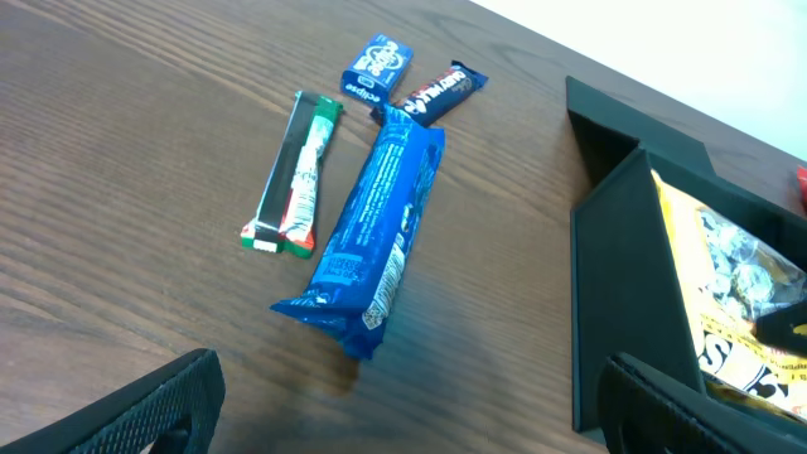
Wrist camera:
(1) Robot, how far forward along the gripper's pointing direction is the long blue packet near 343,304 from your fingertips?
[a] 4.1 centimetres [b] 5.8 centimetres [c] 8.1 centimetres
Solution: c
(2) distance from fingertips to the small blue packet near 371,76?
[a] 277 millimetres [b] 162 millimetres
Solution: a
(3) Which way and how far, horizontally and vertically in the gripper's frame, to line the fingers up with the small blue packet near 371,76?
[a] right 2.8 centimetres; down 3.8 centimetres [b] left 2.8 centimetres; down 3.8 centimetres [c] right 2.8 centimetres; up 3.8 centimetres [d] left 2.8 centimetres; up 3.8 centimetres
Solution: d
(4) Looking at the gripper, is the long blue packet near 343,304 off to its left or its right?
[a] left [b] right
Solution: a
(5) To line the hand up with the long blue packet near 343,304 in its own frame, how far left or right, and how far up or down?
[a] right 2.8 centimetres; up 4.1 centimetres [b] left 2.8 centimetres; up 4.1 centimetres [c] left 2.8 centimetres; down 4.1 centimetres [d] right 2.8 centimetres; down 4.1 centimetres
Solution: c
